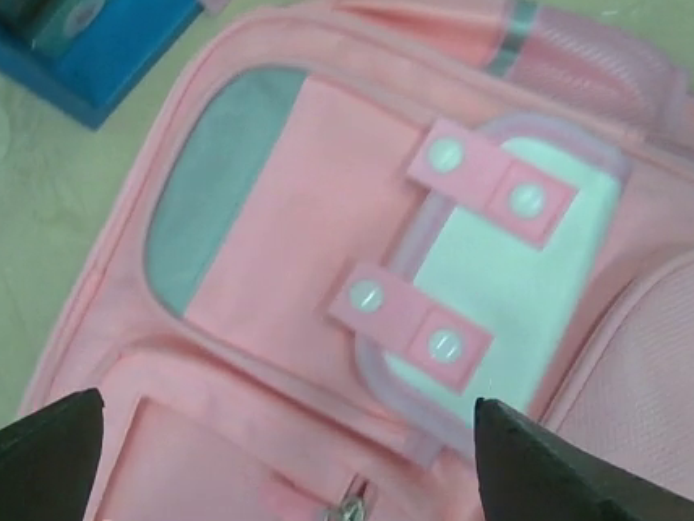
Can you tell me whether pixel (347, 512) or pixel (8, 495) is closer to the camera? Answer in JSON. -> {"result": "pixel (8, 495)"}
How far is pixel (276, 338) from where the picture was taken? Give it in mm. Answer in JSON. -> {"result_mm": 236}
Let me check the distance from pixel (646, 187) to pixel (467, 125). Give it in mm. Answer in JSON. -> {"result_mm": 68}
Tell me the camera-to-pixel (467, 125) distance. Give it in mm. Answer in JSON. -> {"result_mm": 246}
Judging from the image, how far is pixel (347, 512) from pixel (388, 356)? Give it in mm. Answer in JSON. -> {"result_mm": 58}
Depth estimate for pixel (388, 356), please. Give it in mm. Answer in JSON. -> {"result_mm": 222}
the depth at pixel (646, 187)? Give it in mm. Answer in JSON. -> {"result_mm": 233}
